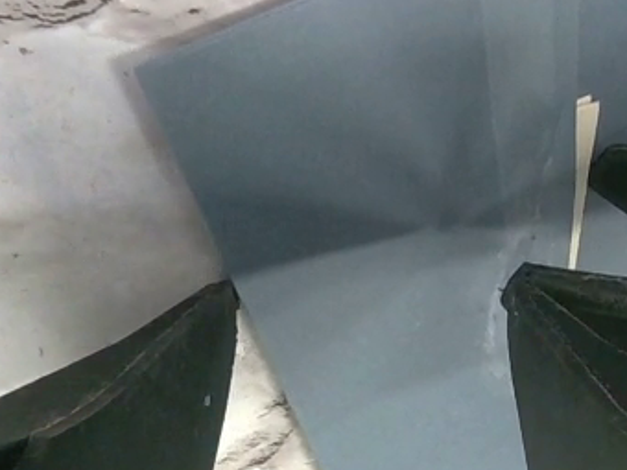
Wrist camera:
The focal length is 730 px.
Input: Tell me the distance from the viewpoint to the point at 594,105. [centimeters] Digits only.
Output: 16.9
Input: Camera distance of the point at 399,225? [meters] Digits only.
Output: 0.163
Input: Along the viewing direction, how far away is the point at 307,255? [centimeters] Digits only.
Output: 15.7
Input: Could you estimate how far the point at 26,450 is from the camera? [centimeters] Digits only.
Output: 7.3
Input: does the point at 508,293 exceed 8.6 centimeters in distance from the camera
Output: yep
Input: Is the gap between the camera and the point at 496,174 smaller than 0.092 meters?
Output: nope
